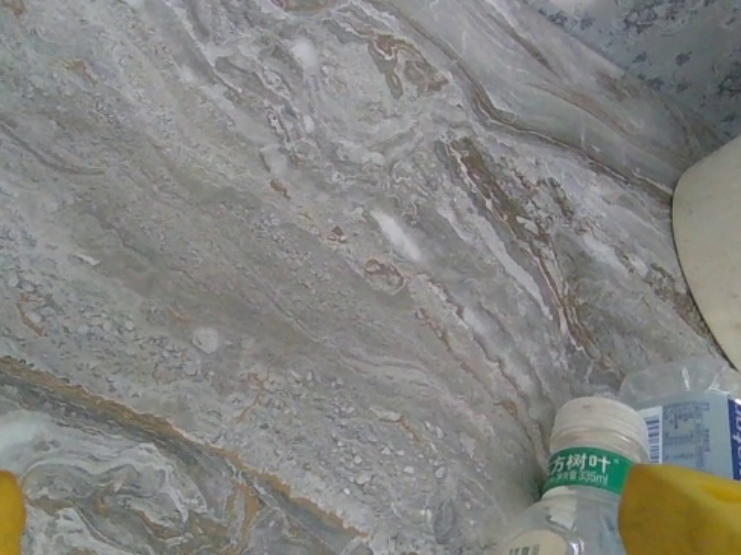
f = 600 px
Q1. If the camera stays put, does the blue-labelled bottle at (x=711, y=429) need to go right or left to end up horizontally centred?
A1. left

Q2. To avoid the green-labelled bottle at (x=568, y=522), does the gripper go right or left?
A2. left

Q3. The green-labelled bottle at (x=568, y=522) won't move. To reach it, does the blue-labelled bottle at (x=711, y=429) go up or down in the image?
A3. down

